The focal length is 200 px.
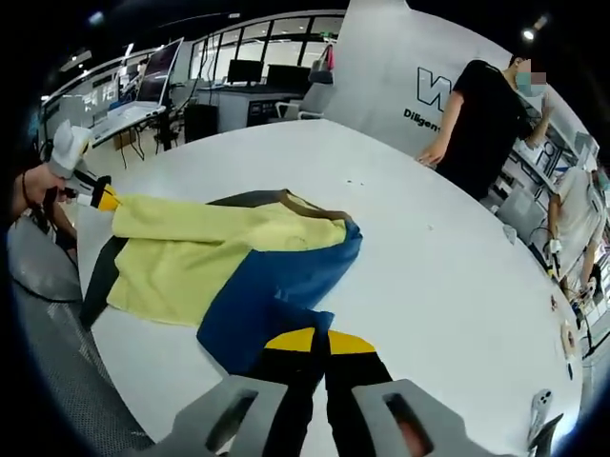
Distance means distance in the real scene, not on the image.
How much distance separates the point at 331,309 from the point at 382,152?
0.737m

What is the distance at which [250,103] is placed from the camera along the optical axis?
5.505 ft

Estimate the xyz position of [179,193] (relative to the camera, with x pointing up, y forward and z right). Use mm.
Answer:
(86, 319, -265)

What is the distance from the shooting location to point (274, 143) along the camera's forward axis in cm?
57.2

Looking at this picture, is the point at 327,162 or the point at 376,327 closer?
the point at 376,327

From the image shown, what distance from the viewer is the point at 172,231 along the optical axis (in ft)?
0.764

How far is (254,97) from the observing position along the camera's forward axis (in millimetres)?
1662

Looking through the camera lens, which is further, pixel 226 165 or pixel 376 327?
pixel 226 165

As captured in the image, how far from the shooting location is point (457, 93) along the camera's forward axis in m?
0.634

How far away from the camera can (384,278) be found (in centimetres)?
28.8

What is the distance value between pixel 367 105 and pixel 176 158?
252.2 cm

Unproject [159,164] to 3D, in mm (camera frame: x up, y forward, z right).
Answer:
(194, 383, -411)

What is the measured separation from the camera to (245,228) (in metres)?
0.255

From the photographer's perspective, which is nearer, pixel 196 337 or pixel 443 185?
pixel 196 337

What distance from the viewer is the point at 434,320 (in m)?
0.249

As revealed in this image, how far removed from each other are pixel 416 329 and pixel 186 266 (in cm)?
31.6

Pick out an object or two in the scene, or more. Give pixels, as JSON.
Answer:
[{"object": "dark template", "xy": [95, 276]}, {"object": "light shirt", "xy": [577, 219]}, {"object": "blue sleeve", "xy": [272, 286]}]

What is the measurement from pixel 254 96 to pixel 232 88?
62.3 cm
